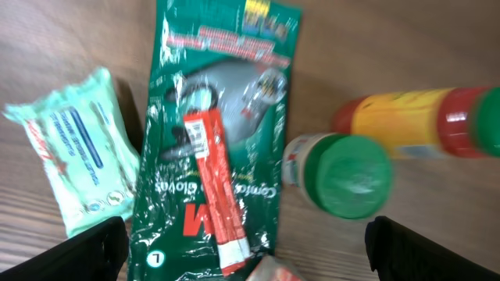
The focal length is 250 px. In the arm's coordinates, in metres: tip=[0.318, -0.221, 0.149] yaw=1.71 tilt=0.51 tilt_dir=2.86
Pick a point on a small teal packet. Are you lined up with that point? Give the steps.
Small teal packet: at (72, 121)
Going straight down, the gripper lands at: (215, 179)
Offset right in the image ≈ -0.109 m
Offset up in the image ≈ 0.048 m
Image right, in the arm's axes = (cos(yaw), sin(yaw)) = (cos(1.71), sin(1.71)) = (-0.139, 0.990)
Image up, in the arm's axes = (-sin(yaw), cos(yaw)) = (-0.990, -0.139)
Move = offset right * image right + offset up * image up = -0.109 * (-0.139, 0.990) + 0.048 * (-0.990, -0.139) = (-0.032, -0.115) m
New position = tip + move = (0.318, -0.221) + (-0.032, -0.115) = (0.286, -0.336) m
Distance to move = sqrt((-0.032)^2 + (-0.115)^2) = 0.119 m
Lined up (within 0.02 m)? 0.119 >= 0.02, so no
